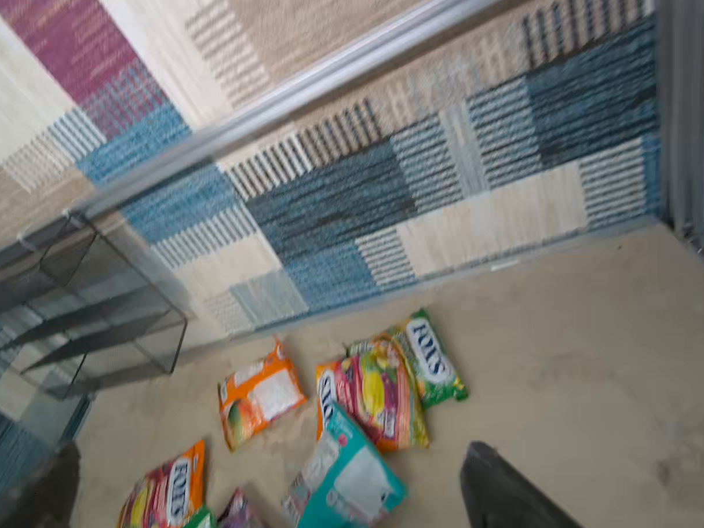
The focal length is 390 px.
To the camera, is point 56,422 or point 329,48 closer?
point 329,48

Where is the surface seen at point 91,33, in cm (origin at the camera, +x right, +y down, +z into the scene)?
(-34.0, -28.5, 44.3)

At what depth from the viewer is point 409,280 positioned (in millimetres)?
737

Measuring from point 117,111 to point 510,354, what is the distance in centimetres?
63.3

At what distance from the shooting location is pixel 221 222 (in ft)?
2.159

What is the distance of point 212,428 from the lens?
26.12 inches

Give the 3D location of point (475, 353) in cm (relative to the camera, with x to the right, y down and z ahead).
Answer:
(15.9, 11.3, 59.0)

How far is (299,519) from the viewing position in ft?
1.572

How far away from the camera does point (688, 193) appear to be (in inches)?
23.76

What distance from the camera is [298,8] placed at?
456 millimetres

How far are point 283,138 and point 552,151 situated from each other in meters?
0.370

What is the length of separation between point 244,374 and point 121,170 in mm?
384

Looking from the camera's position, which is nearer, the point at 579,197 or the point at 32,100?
the point at 32,100

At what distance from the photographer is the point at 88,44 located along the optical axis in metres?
0.452

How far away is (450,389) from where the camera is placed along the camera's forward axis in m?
0.543

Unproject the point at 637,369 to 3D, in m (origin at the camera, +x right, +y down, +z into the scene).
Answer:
(0.300, 0.106, 0.509)

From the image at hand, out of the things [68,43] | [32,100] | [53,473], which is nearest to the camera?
[53,473]

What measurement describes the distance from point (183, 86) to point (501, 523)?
1.846ft

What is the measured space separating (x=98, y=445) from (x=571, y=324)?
0.863m

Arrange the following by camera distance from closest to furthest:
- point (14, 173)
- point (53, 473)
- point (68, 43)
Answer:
point (53, 473)
point (68, 43)
point (14, 173)

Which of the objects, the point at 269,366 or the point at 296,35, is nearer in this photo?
the point at 296,35

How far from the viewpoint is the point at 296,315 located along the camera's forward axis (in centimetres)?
78.9

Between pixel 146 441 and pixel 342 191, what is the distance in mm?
572
